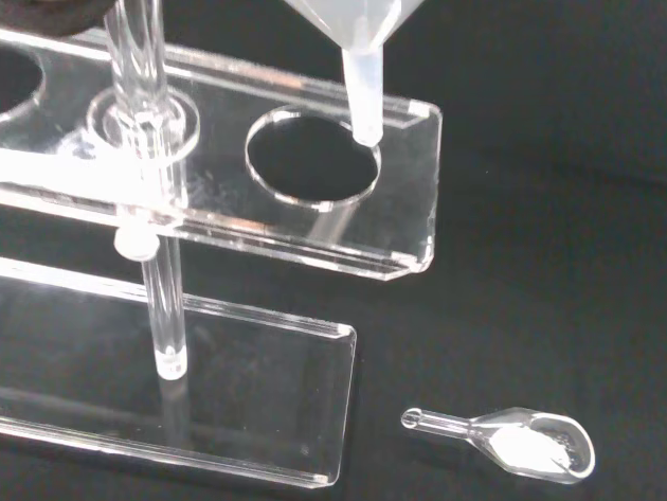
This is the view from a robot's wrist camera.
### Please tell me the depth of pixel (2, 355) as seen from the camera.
about 354 millimeters

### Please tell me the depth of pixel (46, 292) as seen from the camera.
about 380 millimeters

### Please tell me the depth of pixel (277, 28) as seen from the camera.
about 523 millimeters

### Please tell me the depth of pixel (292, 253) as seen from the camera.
about 201 millimeters

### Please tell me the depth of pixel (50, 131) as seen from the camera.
about 208 millimeters

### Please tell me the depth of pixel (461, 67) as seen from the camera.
about 569 millimeters

